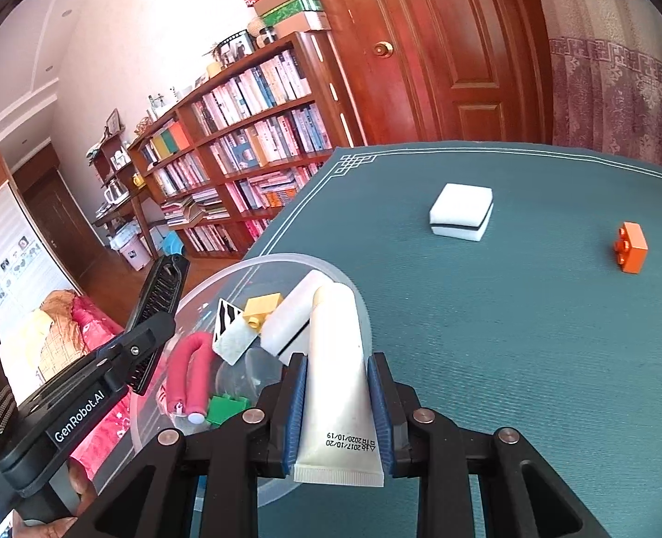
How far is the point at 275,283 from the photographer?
26.5 centimetres

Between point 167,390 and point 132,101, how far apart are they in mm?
2382

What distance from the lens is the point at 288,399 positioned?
8.3cm

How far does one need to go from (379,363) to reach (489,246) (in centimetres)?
18.2

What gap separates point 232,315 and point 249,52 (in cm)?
127.1

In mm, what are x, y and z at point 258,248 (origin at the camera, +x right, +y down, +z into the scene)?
(-94, -28, 363)

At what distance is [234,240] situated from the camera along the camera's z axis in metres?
1.796

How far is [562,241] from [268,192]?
4.525 feet

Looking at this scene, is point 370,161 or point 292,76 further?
point 292,76

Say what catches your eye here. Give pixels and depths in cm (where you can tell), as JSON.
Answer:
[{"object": "orange brick", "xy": [632, 248]}, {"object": "white tube", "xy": [337, 350], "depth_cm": 11.3}, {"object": "pink roller", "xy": [191, 368], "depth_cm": 18.9}, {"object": "yellow brick", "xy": [261, 306], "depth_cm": 22.2}]

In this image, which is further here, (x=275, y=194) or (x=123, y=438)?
(x=275, y=194)

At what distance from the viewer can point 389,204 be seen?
0.331 meters

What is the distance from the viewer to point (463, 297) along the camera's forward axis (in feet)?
0.656

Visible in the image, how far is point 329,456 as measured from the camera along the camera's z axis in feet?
0.254

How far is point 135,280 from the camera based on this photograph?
233.3cm

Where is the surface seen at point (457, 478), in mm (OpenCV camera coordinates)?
(29, 48, 48)

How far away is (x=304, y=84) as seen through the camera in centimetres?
93.5

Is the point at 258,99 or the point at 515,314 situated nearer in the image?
the point at 515,314
